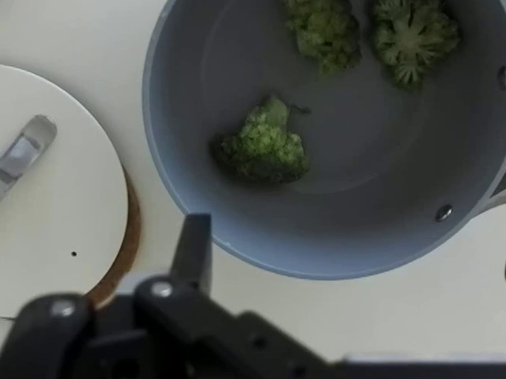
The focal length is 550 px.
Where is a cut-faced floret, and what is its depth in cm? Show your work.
Pixel: (413, 33)
Edge pixels: (375, 54), (443, 10)
Apparent size = sqrt((443 - 375)^2 + (54 - 10)^2) = 81 px
Real size: about 5.0 cm
Distance from the camera = focal length * real size / apparent size = 550 * 5.0 / 81 = 34.0 cm
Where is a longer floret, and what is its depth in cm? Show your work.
Pixel: (323, 22)
Edge pixels: (292, 36), (351, 11)
Apparent size = sqrt((351 - 292)^2 + (36 - 11)^2) = 64 px
Real size: about 4.0 cm
Distance from the camera = focal length * real size / apparent size = 550 * 4.0 / 64 = 34.4 cm
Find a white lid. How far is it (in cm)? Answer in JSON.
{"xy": [32, 240], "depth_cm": 42.4}
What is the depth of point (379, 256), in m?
0.310
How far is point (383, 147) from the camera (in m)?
0.401
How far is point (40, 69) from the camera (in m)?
0.401
